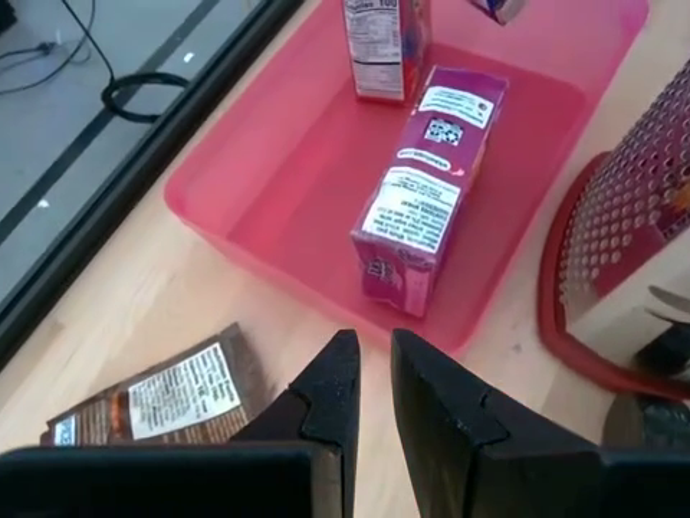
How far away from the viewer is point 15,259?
1.334 meters

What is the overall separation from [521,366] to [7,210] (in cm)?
166.3

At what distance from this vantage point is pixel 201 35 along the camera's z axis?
1.674 meters

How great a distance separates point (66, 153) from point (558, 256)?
64.80 inches

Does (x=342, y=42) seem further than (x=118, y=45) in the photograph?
No

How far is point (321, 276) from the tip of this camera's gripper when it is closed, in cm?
18.6

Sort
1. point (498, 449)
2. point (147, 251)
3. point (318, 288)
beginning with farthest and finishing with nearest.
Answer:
1. point (147, 251)
2. point (318, 288)
3. point (498, 449)

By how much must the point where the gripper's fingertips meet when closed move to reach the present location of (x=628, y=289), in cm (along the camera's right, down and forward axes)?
(12.1, -0.6, 10.2)

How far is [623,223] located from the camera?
20.7 centimetres

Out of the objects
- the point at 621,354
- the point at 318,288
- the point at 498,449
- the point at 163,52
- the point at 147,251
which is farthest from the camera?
the point at 163,52

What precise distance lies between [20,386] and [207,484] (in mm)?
332

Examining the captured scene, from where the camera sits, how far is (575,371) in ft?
0.832

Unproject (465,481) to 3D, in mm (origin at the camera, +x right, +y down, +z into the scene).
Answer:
(16, 30, 62)

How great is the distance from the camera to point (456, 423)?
0.064 metres

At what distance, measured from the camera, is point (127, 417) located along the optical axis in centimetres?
25.2

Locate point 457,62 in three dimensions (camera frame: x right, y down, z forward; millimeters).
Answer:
(85, -149, 357)

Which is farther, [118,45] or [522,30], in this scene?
[118,45]

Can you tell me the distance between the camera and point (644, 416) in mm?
214

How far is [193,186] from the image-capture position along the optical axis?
27.7 centimetres

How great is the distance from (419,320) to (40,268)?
10.10 inches

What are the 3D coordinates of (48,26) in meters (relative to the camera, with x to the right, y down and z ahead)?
(-1.207, -0.944, 1.833)

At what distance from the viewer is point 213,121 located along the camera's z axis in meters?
0.372

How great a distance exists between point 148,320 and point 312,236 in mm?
122

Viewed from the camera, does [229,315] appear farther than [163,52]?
No

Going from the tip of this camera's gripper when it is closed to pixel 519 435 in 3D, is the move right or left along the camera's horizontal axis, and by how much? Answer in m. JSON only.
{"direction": "right", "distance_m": 0.017}

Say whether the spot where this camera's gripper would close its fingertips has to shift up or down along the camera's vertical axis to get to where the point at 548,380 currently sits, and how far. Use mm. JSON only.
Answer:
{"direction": "down", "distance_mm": 45}

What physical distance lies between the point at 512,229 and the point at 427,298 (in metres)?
0.086
